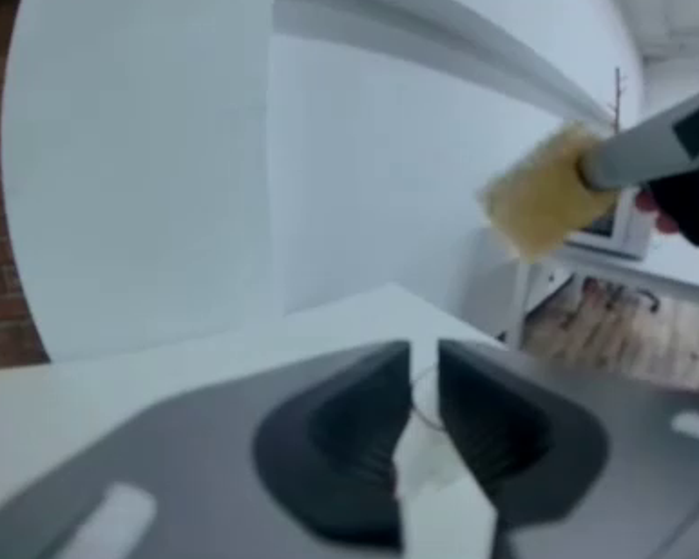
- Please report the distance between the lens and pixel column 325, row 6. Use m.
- I'd say 0.422 m.
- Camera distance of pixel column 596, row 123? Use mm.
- 1173 mm from the camera.
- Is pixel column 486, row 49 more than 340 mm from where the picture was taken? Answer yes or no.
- Yes.
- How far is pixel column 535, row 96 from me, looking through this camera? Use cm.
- 81.7 cm from the camera.
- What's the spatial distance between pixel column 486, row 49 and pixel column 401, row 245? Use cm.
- I get 74.3 cm.
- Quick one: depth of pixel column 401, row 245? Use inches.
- About 29.9 in.
